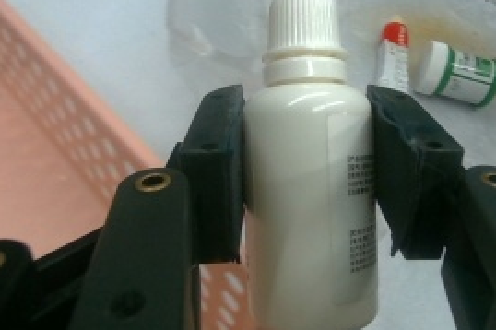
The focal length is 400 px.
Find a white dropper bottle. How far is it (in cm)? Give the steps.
Location: (312, 166)
Edge pixels: (246, 147), (371, 145)
Apparent span = √((371 - 246)² + (147 - 145)²) = 125 px
Actual span ≈ 2.6 cm
Distance = focal length × actual span / apparent span = 400 × 2.6 / 125 = 8.3 cm
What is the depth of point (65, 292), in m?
0.061
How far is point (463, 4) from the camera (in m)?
0.420
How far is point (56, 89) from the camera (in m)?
0.175
